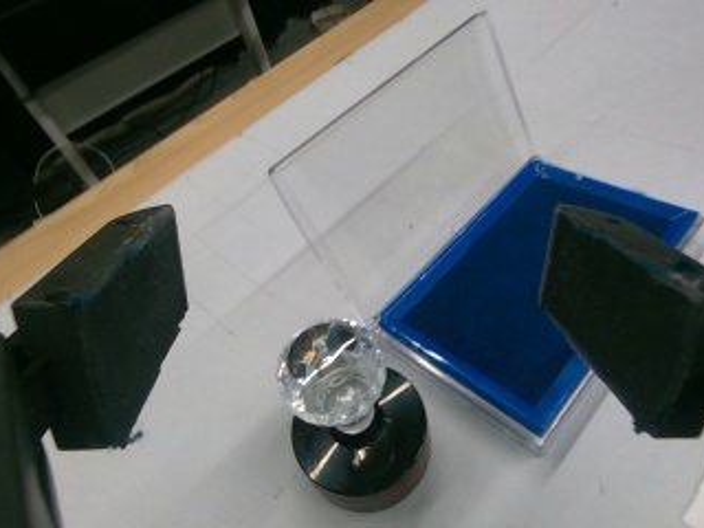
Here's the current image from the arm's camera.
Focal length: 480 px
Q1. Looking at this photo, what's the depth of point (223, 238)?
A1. Maybe 302 mm.

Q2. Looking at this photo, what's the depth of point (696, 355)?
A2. Maybe 70 mm.

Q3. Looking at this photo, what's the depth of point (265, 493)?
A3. Maybe 193 mm.

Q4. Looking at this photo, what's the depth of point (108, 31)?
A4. Maybe 1400 mm.

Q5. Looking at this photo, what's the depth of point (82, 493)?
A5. Maybe 209 mm.

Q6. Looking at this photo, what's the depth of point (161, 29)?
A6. Maybe 1502 mm.

